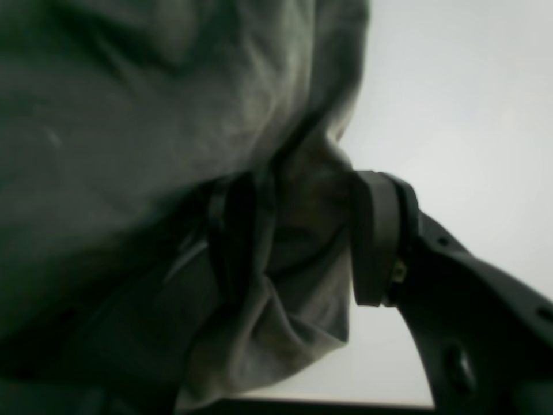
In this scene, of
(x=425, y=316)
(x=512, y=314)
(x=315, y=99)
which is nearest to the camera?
(x=512, y=314)

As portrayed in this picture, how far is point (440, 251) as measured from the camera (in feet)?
0.238

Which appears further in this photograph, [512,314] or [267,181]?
[267,181]

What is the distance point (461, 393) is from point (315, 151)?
0.260ft

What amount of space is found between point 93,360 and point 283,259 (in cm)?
6.9

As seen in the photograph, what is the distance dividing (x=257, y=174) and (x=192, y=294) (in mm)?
47

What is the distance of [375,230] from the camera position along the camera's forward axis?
0.082 metres

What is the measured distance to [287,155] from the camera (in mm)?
111

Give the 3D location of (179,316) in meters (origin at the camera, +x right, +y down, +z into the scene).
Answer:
(-0.024, 0.027, 0.080)

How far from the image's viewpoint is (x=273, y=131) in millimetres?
109

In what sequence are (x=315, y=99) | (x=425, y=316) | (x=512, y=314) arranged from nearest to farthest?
(x=512, y=314) → (x=425, y=316) → (x=315, y=99)

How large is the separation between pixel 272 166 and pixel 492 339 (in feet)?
0.268

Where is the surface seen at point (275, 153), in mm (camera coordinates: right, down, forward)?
(0, -19, 112)

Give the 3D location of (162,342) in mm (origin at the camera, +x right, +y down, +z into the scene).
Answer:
(-26, 31, 74)

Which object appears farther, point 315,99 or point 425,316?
point 315,99

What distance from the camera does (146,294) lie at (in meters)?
0.069

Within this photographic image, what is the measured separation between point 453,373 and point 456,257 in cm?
2.7

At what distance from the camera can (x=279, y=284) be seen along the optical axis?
0.118 meters

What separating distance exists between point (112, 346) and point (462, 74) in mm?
129

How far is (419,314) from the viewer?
8.2cm

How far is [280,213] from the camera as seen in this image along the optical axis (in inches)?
4.43

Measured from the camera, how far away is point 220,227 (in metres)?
0.089

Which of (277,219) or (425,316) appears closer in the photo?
(425,316)
